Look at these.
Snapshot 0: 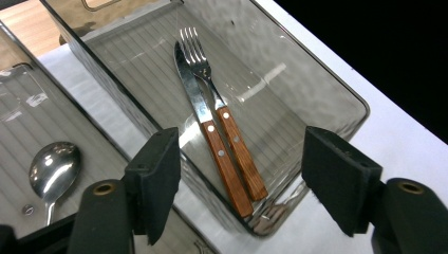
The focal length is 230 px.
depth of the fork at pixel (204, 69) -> Approximately 10.5 in
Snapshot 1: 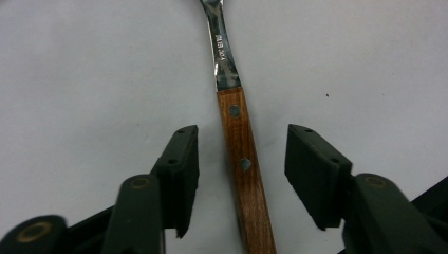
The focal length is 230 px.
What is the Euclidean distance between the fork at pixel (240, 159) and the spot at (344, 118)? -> Approximately 2.5 in
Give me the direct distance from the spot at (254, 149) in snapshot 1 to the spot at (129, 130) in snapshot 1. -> Approximately 2.6 in
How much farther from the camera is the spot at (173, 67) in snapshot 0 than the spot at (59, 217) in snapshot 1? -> 8.2 in
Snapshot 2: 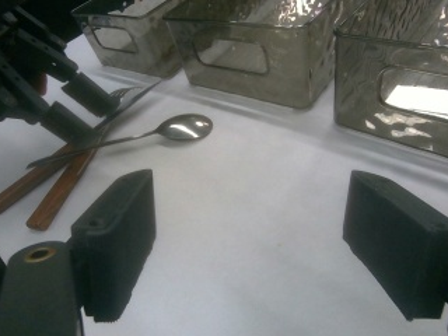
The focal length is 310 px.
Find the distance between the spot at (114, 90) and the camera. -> Approximately 15.1 in
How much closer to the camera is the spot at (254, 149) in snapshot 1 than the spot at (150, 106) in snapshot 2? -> 8.7 in
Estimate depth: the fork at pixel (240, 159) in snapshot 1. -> Approximately 4.6 in
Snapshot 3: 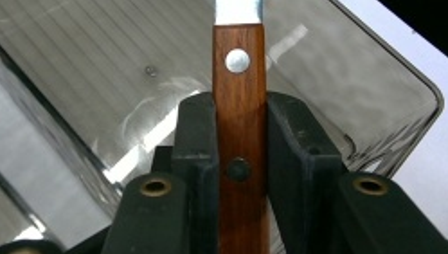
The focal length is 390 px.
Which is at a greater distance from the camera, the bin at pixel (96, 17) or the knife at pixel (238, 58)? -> The bin
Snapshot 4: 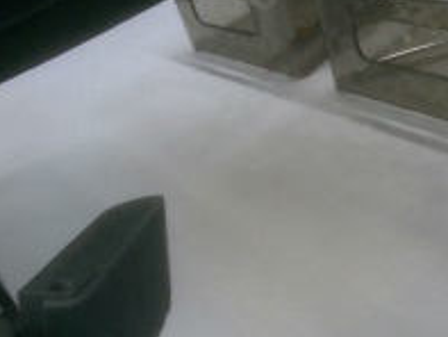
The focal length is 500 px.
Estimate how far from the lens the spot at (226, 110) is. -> Approximately 14.8 in
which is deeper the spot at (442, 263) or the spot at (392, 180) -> The spot at (392, 180)
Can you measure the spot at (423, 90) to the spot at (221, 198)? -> Approximately 5.4 in
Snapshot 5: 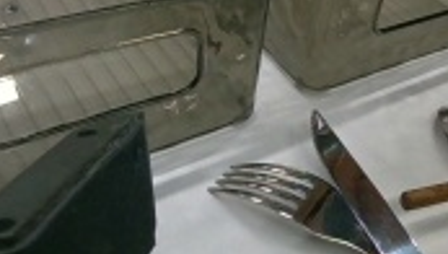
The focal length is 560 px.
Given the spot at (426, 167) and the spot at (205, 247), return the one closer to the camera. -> The spot at (205, 247)
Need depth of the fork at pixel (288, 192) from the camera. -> Approximately 8.8 in
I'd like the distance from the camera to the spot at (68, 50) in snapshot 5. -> Approximately 7.8 in
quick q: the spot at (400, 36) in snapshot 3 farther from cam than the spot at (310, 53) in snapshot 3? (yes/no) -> Yes
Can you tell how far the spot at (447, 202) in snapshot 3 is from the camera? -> Approximately 10.6 in
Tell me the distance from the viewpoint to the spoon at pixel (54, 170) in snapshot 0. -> Approximately 7.6 in
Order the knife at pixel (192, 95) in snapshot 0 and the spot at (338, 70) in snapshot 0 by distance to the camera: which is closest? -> The knife at pixel (192, 95) in snapshot 0
